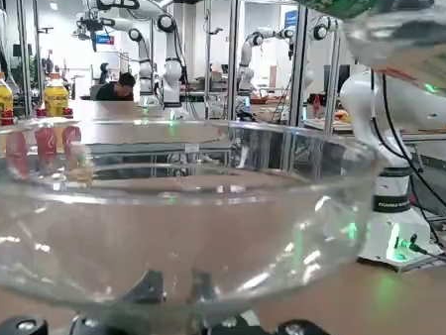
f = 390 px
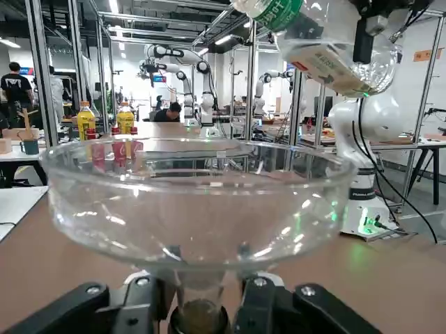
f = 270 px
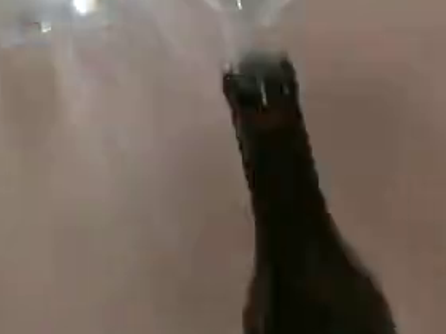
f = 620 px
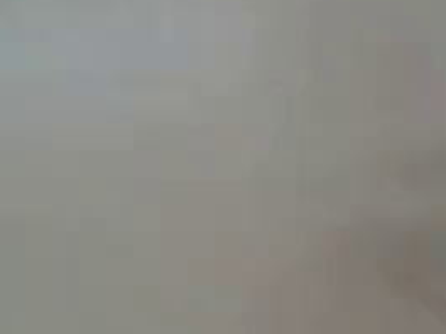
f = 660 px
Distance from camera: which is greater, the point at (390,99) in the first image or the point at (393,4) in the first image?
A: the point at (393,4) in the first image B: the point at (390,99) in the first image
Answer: B
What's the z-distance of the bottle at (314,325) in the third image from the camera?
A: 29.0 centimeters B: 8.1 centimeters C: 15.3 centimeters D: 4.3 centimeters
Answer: A
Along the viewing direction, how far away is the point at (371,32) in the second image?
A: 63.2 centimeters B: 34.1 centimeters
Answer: B
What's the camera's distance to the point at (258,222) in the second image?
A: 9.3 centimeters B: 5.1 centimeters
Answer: A
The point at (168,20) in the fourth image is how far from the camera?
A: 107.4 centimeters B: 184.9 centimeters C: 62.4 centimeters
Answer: C
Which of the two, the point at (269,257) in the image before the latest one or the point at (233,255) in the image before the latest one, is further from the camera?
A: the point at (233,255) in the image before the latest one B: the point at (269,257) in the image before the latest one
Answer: A
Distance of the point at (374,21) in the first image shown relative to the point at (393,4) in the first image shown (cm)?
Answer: 1.6 centimeters
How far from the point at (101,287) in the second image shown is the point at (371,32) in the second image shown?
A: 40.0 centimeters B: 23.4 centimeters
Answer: A
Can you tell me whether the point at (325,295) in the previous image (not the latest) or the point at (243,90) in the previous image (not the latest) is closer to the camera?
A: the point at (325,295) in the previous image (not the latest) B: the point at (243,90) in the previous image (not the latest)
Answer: B
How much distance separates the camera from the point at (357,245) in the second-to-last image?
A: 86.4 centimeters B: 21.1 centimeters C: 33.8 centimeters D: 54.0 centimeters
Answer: D
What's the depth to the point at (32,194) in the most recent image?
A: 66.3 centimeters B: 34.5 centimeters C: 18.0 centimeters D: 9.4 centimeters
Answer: A
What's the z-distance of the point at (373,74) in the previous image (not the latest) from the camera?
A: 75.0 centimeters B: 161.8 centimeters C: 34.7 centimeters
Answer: A
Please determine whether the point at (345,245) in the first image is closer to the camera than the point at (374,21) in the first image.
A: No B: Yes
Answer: B
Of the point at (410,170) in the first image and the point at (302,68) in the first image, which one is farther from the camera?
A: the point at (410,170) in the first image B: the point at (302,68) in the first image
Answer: B
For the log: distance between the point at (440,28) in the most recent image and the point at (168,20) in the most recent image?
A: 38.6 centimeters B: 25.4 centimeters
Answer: B
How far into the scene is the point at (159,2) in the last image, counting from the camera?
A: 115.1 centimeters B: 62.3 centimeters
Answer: B
